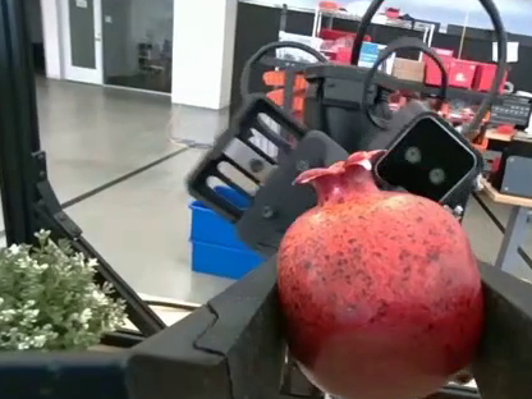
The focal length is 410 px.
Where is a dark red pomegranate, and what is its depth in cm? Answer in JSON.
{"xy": [379, 274], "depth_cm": 7.8}
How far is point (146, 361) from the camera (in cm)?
3.9
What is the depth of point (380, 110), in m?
0.278
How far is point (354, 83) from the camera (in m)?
0.270
